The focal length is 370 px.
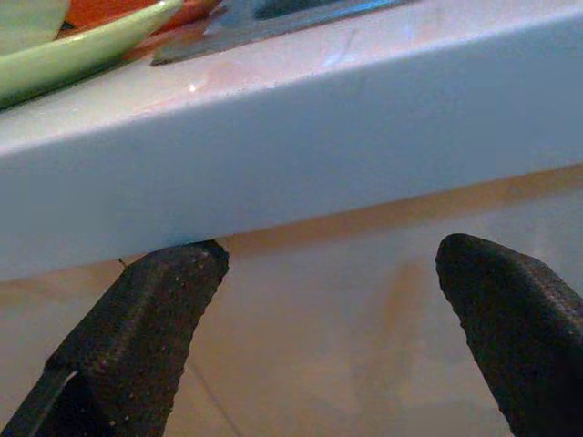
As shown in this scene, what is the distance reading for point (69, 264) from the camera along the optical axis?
0.352 ft

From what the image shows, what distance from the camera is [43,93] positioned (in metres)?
0.148

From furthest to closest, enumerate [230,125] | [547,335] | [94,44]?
1. [94,44]
2. [230,125]
3. [547,335]

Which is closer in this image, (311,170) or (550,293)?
(550,293)

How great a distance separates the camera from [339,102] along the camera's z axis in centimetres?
8.0

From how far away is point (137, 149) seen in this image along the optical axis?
0.086 meters

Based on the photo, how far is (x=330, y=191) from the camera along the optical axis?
0.093 metres

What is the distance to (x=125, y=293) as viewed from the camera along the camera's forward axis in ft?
0.225

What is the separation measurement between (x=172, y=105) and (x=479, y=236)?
0.096 metres

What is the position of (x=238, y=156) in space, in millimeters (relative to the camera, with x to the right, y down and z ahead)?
(-12, -15, 86)

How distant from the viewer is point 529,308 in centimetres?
6.7

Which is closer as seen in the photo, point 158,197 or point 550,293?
point 550,293

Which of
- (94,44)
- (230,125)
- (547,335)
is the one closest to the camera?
(547,335)

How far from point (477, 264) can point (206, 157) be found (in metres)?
0.068

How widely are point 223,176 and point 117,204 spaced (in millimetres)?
29

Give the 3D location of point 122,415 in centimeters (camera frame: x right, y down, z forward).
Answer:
(-2.8, 3.2, 6.1)

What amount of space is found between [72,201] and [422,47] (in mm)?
90

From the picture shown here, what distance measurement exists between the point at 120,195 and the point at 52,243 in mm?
29

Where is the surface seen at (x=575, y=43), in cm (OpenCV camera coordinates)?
(5.7, -3.5, 7.3)

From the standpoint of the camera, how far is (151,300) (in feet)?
0.221

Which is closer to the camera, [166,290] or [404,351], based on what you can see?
[166,290]

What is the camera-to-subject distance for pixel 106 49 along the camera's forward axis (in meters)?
0.150

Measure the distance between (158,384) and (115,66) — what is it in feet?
0.510
